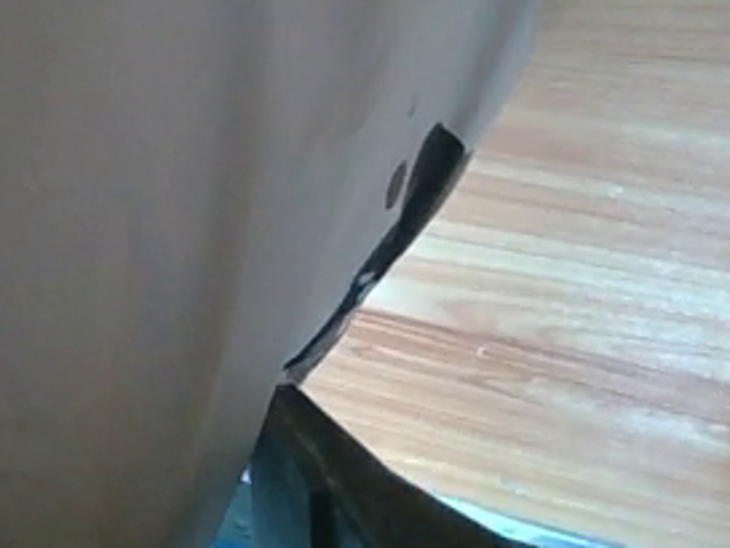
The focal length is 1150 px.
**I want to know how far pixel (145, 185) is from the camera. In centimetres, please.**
10.5 centimetres

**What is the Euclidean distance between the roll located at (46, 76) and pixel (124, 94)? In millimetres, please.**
7 millimetres

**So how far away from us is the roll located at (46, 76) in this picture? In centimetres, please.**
10.1 centimetres

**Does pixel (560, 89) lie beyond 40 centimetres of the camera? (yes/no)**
no

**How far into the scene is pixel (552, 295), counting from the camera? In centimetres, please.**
24.7 centimetres

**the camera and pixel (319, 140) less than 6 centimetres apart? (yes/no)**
no

